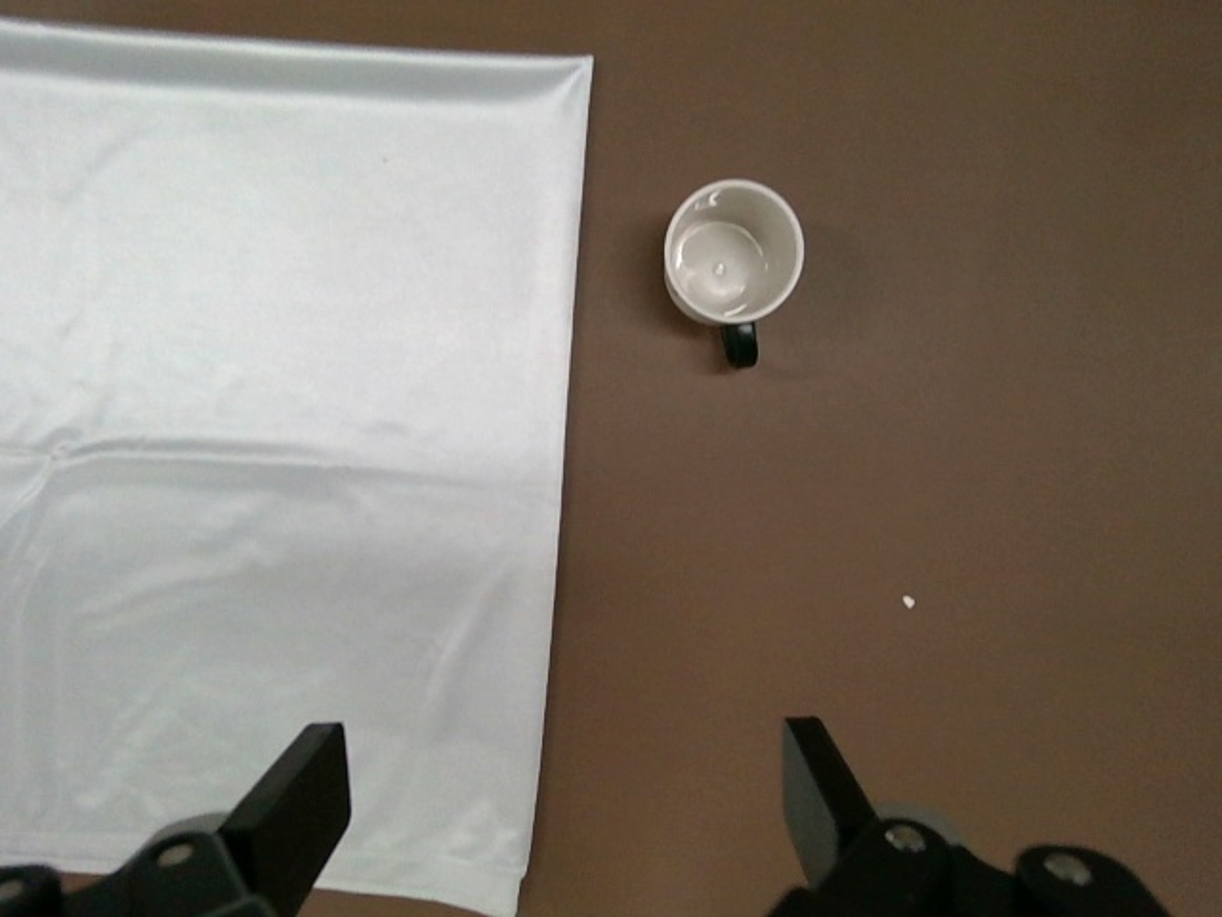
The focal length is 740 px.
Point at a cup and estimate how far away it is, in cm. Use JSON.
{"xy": [736, 249], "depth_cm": 58.2}
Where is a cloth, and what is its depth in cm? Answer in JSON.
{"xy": [291, 258], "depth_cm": 59.1}
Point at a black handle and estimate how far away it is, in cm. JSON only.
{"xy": [739, 342], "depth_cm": 54.2}
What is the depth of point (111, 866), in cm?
64.5
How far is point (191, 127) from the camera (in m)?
0.582
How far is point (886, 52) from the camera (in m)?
0.566
